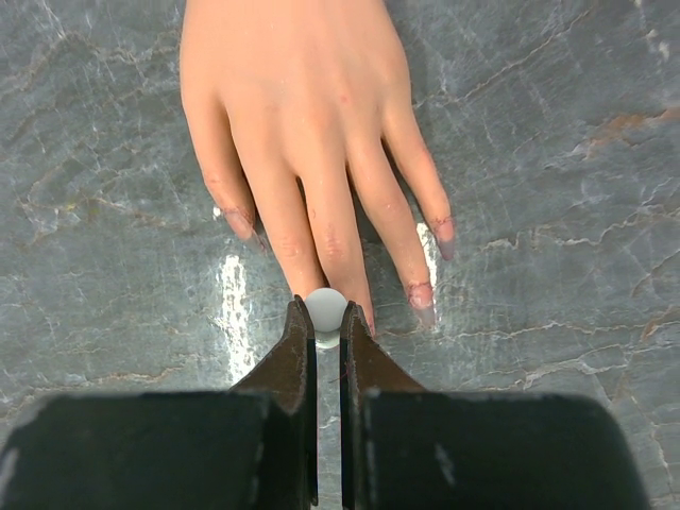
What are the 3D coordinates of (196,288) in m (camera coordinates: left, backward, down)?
(0.067, -0.195, 0.015)

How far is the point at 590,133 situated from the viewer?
0.17 metres

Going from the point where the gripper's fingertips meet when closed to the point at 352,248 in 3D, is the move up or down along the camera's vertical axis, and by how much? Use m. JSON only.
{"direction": "up", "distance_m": 0.024}

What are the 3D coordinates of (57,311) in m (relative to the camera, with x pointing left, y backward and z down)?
(0.139, -0.204, 0.028)

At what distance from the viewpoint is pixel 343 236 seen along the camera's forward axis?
0.16 metres

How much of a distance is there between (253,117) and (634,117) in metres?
0.15

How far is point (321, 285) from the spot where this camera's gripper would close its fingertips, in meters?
0.03

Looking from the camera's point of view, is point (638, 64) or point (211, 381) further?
point (211, 381)

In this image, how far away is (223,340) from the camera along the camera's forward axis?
198 millimetres

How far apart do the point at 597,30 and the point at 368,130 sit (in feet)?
0.34

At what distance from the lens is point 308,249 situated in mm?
165

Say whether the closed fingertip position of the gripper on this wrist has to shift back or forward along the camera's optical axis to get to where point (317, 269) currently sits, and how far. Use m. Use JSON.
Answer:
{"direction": "forward", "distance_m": 0.021}

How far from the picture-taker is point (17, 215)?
198 mm

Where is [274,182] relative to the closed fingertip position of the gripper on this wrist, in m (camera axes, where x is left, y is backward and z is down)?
(0.022, -0.005, -0.048)

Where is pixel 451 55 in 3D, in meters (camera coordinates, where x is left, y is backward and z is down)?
(-0.047, -0.170, -0.083)

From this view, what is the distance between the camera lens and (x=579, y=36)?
165 millimetres

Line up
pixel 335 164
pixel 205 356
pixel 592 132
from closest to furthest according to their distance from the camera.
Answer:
pixel 335 164
pixel 592 132
pixel 205 356

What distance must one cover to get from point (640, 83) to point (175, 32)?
0.20 m

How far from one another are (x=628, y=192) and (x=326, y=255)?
0.13 meters

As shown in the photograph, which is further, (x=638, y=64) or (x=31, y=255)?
(x=31, y=255)

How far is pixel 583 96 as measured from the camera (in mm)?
168

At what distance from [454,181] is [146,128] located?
139 mm

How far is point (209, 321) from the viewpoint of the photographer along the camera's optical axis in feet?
0.65

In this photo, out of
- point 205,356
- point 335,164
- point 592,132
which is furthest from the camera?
point 205,356

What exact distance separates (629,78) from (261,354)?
19.7 cm

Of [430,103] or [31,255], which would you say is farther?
[31,255]

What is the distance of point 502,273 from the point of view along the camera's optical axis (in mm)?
182
